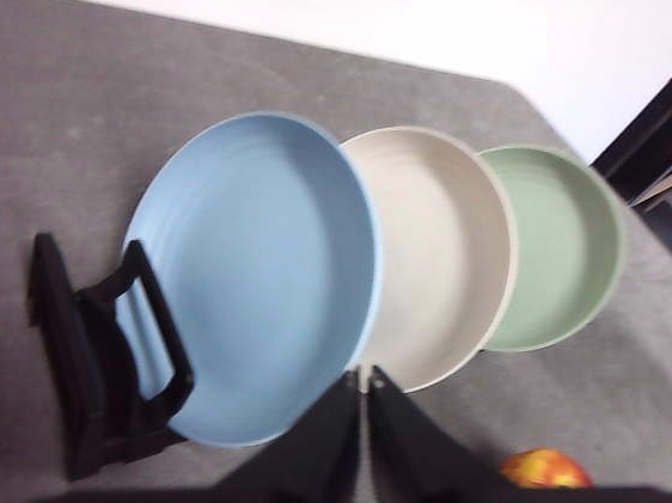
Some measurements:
L/R of the plate @ <446, 222> w.r.t. gripper:
Right
L/R of the apple w.r.t. gripper:
Right
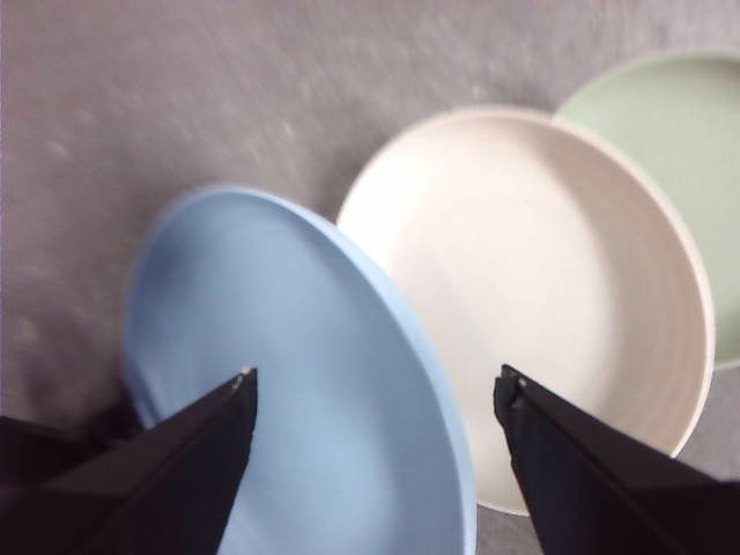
L/R of the plate @ <538, 257> w.r.t. gripper:
Right
